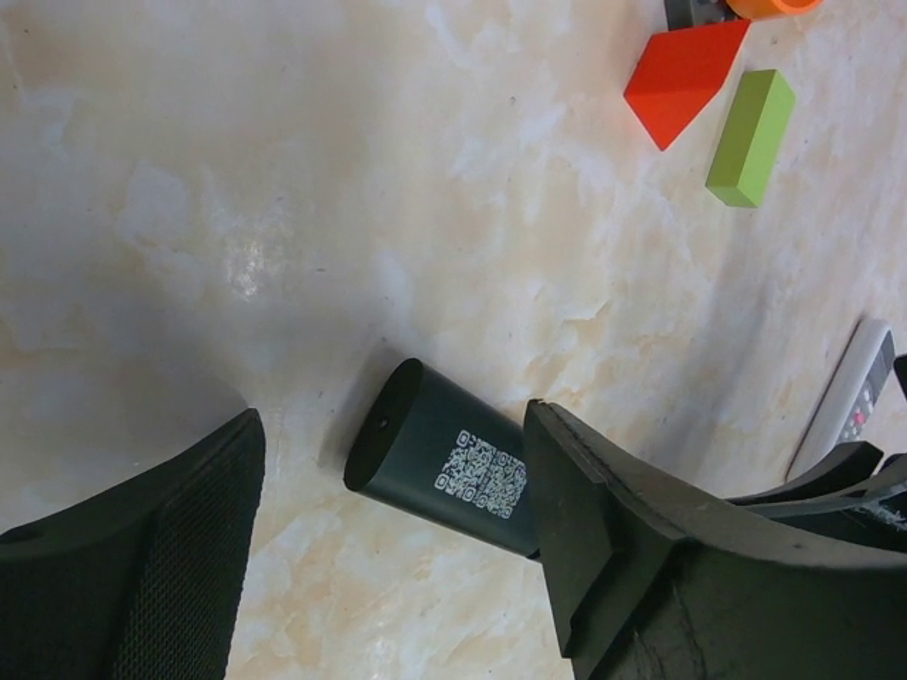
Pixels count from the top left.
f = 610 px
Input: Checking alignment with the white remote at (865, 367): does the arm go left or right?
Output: Right
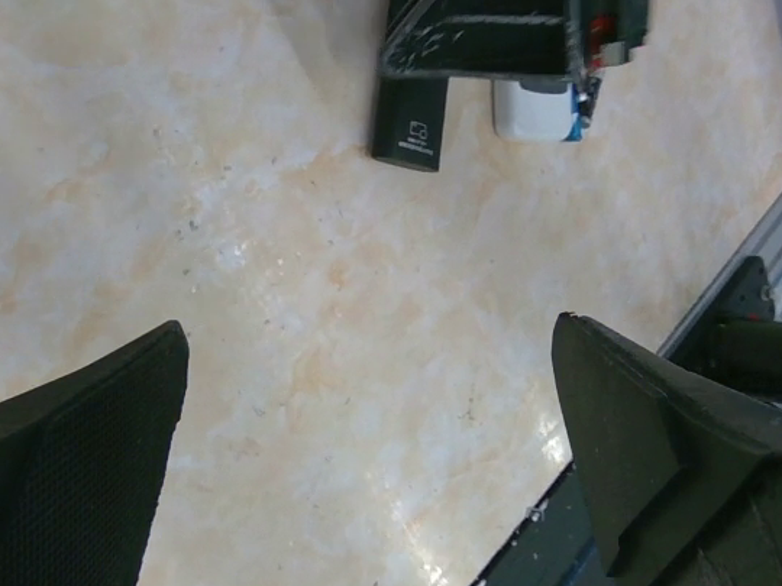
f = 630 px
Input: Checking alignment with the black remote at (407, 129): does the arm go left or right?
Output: Right
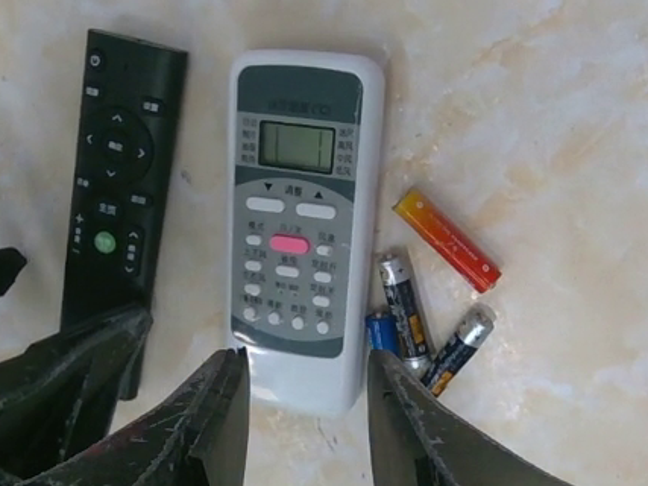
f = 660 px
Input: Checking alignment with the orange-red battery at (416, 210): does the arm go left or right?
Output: Right
